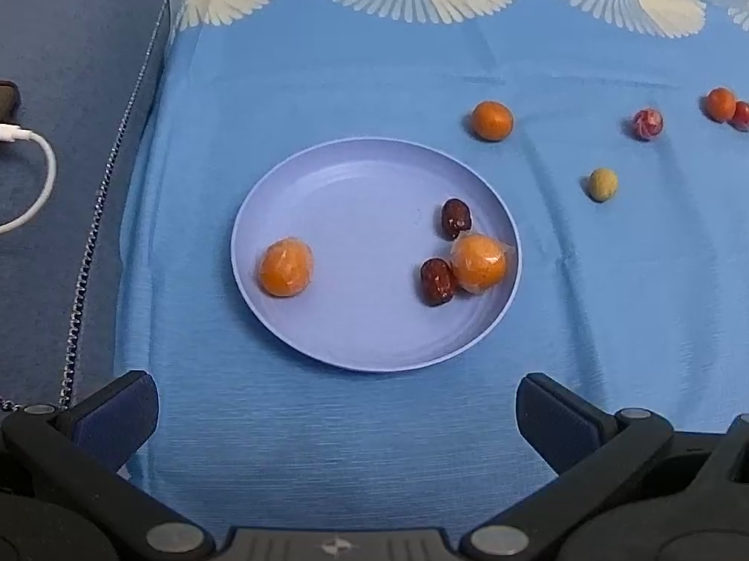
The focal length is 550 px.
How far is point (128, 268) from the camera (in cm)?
37.8
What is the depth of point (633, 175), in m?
0.448
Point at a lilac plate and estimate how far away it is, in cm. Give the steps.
Pixel: (358, 342)
Edge pixels: (231, 255), (518, 255)
Apparent size = 518 - 231 = 287 px
Physical size ≈ 20.0 cm
Distance from the camera = focal length × physical size / apparent size = 550 × 20.0 / 287 = 38.3 cm
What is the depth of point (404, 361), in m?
0.345
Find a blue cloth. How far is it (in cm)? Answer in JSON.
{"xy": [692, 268], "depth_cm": 38.7}
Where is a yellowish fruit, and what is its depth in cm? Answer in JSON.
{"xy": [603, 184], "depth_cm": 42.3}
